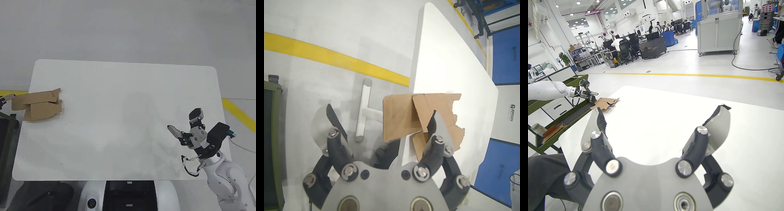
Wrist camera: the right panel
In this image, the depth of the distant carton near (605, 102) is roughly 70 cm.
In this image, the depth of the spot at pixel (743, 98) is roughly 115 cm.
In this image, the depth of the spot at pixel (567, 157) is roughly 43 cm.
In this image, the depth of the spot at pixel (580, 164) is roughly 7 cm.
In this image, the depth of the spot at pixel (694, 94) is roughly 152 cm.
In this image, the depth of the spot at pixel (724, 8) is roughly 197 cm.
